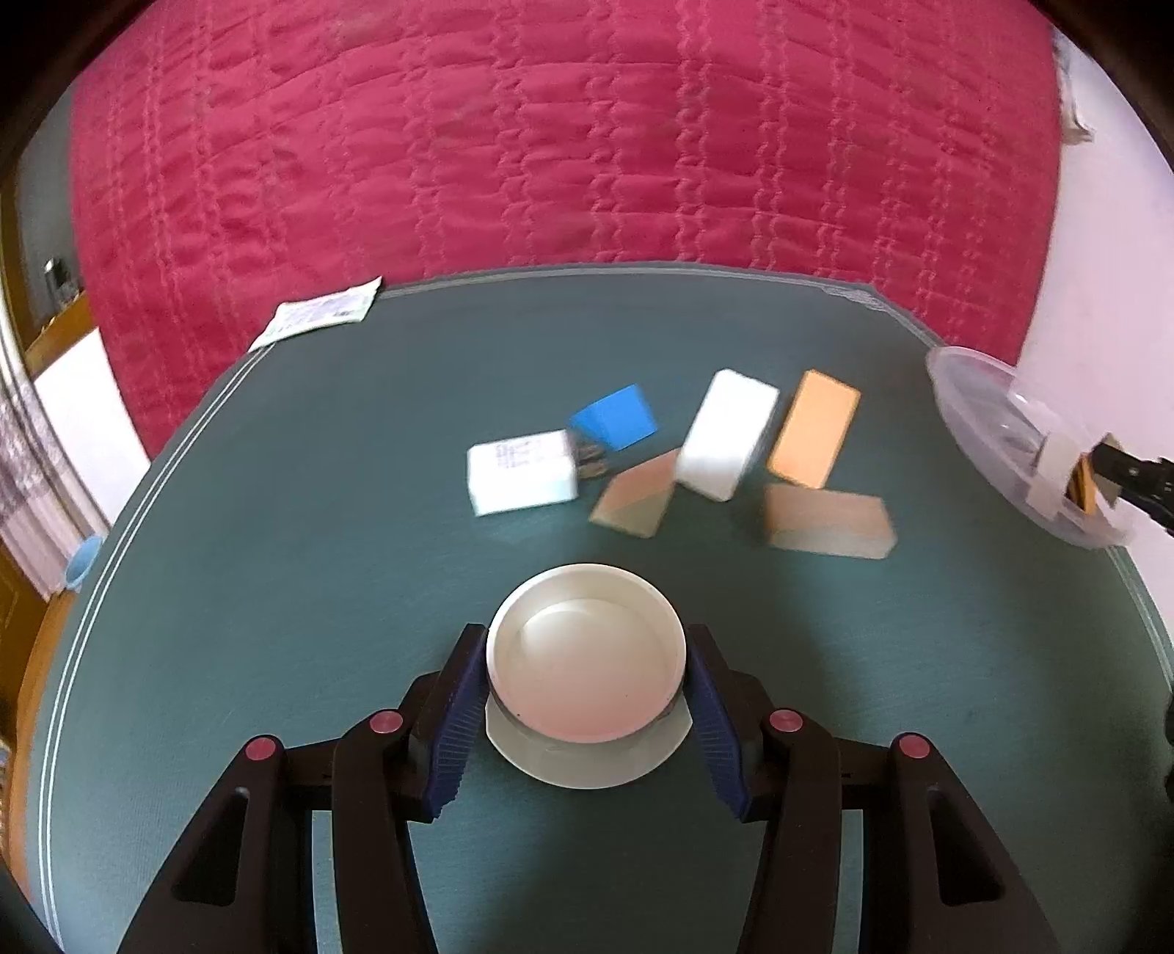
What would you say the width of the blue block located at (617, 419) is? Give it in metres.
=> About 0.036 metres.
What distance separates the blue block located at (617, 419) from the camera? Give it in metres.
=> About 0.224 metres.
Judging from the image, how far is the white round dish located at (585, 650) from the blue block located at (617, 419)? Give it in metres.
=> About 0.140 metres.
